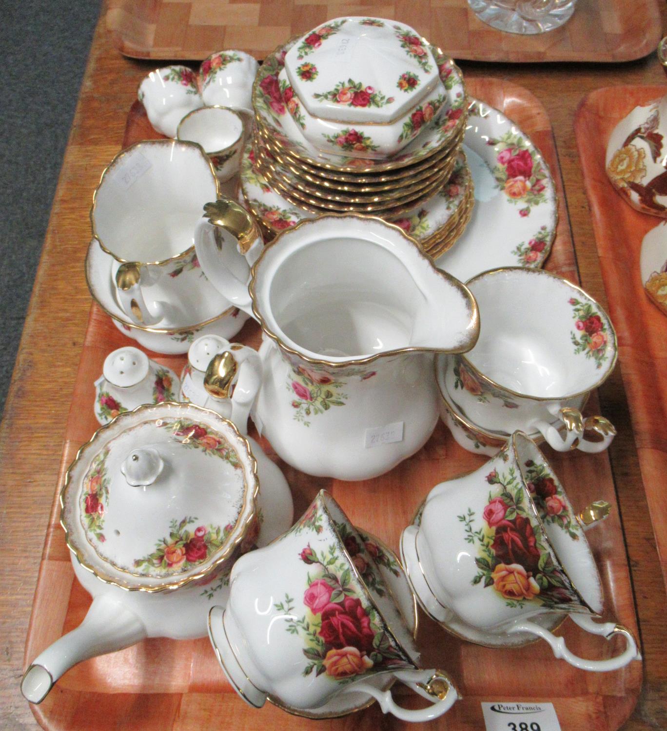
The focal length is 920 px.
Question: Quick check: the white teacup at pixel (x=319, y=624) wider than 2 inches?
Answer: Yes.

Question: Quick check: the hexagonal lidded dish wider than 2 inches?
Answer: Yes.

Question: Quick check: the stacked saucer at pixel (x=360, y=131) wider than 4 inches?
Answer: Yes.

Question: please estimate depth for the hexagonal lidded dish
(Unit: inches)
Answer: 21.9 inches.

